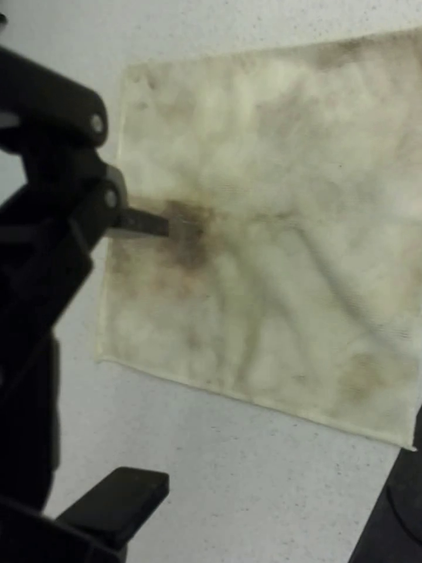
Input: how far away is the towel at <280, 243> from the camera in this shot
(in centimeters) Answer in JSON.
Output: {"estimate_cm": 34.9}
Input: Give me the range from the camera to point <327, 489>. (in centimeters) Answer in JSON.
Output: {"estimate_cm": 32.6}
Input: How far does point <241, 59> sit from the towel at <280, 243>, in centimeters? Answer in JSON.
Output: {"estimate_cm": 16.6}
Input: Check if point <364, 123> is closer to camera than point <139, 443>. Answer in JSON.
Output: {"estimate": true}
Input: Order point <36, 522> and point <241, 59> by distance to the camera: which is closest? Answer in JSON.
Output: {"estimate": "point <36, 522>"}
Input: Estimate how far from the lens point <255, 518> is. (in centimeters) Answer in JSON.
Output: {"estimate_cm": 35.1}
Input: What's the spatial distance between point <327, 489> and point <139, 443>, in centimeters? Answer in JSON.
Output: {"estimate_cm": 17.4}
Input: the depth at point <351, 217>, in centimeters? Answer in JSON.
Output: {"estimate_cm": 32.5}
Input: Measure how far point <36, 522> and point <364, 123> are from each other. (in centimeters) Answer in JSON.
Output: {"estimate_cm": 32.7}
